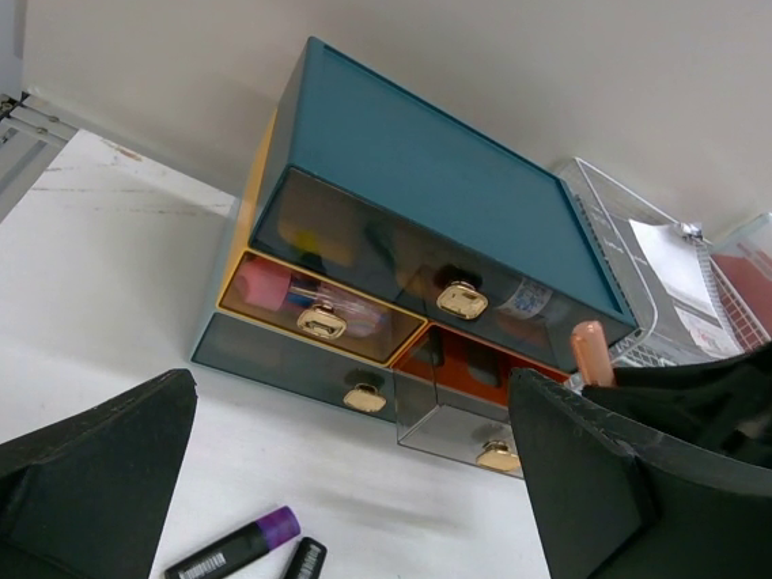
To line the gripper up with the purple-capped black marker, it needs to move 77mm to the left.
